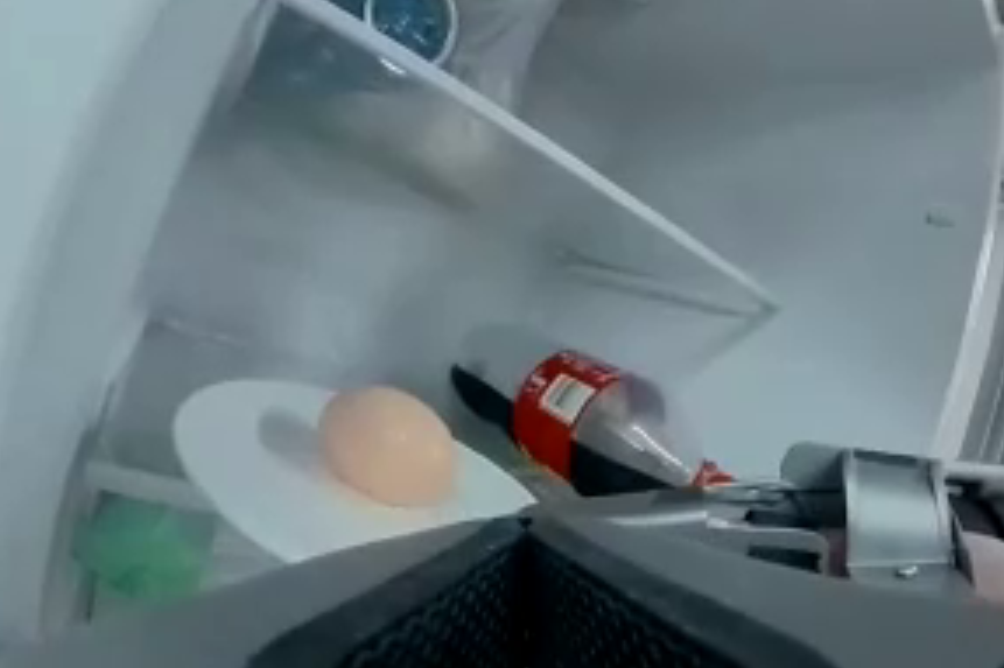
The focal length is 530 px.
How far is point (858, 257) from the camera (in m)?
0.370
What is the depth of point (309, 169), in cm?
44.4
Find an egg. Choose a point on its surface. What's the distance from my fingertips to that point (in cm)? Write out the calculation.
Where the fingertips would meet: pixel (568, 506), depth ≈ 11.0 cm
Egg: pixel (386, 442), depth ≈ 18.7 cm
Ahead = object depth − fingertip depth = 18.7 − 11.0 = 7.7 cm
Right of the fingertips ≈ -6.2 cm
Down from the fingertips ≈ 1.3 cm
Straight-line distance = √(ahead² + right² + down²) = √(7.7² + (-6.2)² + 1.3²) = 10.0 cm
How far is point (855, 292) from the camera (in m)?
0.362
